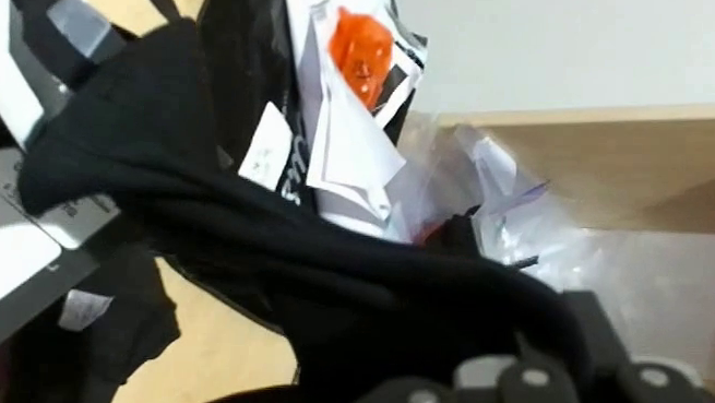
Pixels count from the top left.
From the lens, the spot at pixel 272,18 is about 26.5 inches away.
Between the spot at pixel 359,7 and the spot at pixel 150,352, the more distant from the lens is the spot at pixel 359,7.
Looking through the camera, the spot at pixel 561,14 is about 44.9 inches away.
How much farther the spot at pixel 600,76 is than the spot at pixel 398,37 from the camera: 9.9 inches.
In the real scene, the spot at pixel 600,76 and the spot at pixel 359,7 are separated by 17.9 inches, point to point.
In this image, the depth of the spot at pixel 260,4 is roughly 26.2 inches.
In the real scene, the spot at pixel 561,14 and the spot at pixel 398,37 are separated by 16.3 inches, point to point.
